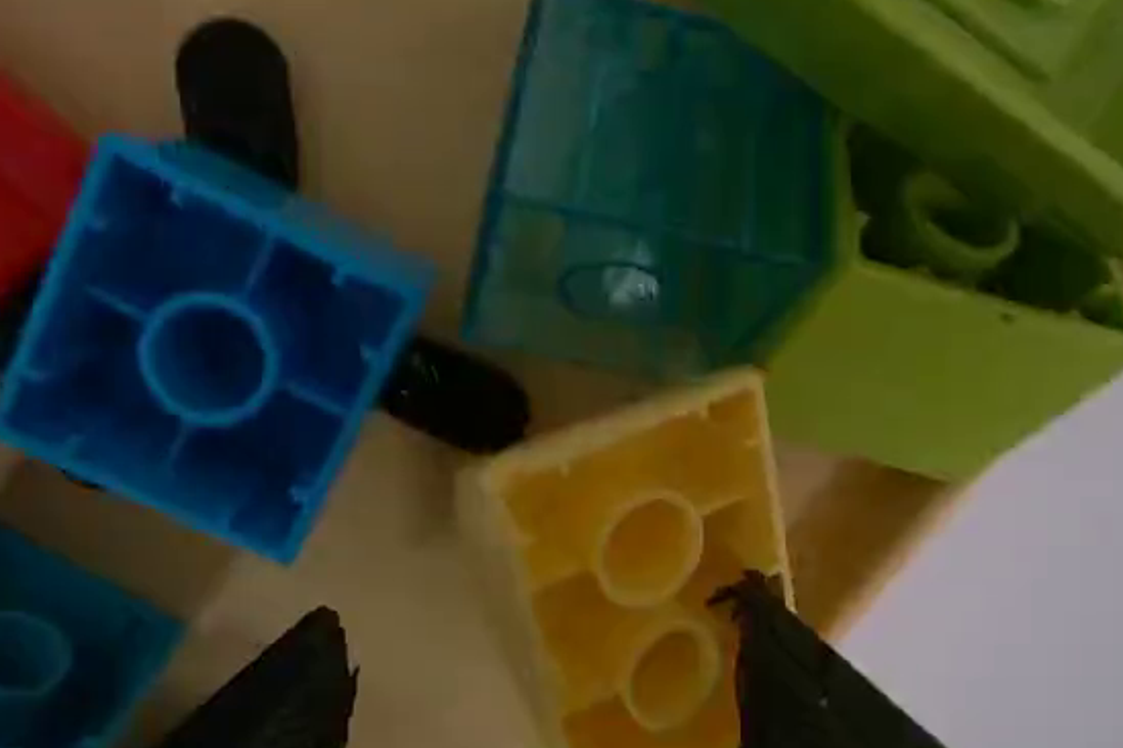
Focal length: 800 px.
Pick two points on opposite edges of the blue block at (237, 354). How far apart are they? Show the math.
Real size ≈ 3.2 cm
Opposite edges: (48, 276), (367, 409)
Apparent size = √((367 − 48)² + (409 − 276)²) = 346 px
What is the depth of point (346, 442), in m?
0.081
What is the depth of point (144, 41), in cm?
9.4
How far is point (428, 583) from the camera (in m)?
0.113
